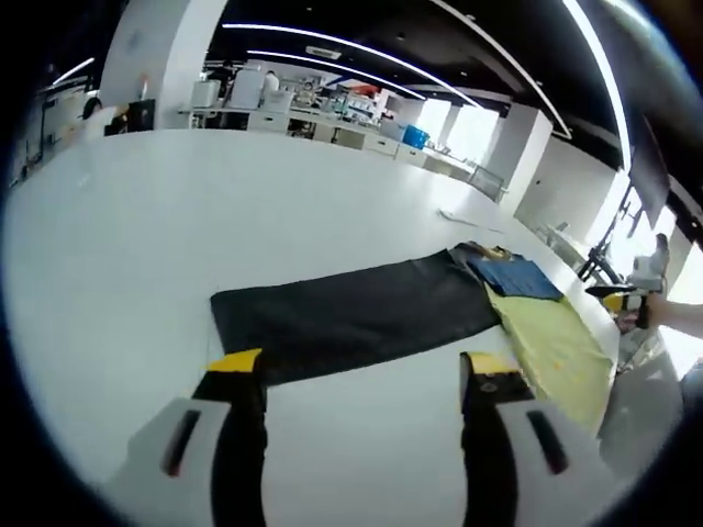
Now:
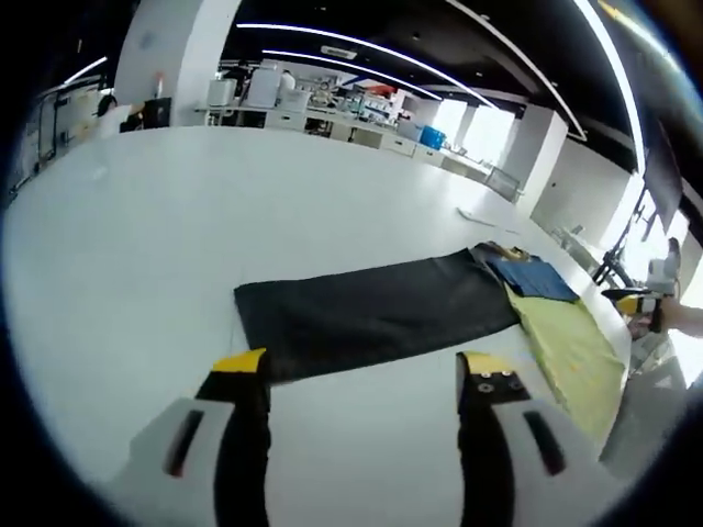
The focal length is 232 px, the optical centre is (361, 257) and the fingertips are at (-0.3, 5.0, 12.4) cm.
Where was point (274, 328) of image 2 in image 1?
[249, 335]
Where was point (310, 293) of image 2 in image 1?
[287, 299]
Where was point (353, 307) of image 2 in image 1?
[328, 313]
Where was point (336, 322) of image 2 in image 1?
[311, 328]
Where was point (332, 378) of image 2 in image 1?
[309, 383]
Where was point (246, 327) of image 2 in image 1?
[222, 335]
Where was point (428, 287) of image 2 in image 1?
[407, 289]
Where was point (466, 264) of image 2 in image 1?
[445, 265]
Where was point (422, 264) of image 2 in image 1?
[401, 266]
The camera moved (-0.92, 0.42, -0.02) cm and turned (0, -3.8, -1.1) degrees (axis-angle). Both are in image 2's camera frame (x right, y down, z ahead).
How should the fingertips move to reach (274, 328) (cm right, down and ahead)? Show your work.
Same point in image 1: (249, 335)
Lens distortion: too large to triangulate
Depth ≈ 16.4 cm
Right of the camera ≈ -6.7 cm
Down from the camera ≈ 5.5 cm
Offset = (right, down, depth) - fingertips = (-6.7, 5.5, 16.4) - (-0.3, 5.0, 12.4) = (-6.4, 0.5, 4.0) cm
Between the fingers? no
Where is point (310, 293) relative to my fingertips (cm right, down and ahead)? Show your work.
Same point in image 1: (287, 299)
Lens distortion: small
Without the rotation = (287, 299) rotated by (0, 3.8, 1.1) degrees = (303, 297)
Shift in x = 303 - 310 = -7 px, too small to triangulate
Depth ≈ 20.5 cm
Right of the camera ≈ -4.6 cm
Down from the camera ≈ 3.3 cm
Offset = (right, down, depth) - fingertips = (-4.6, 3.3, 20.5) - (-0.3, 5.0, 12.4) = (-4.3, -1.7, 8.1) cm
Between the fingers? no
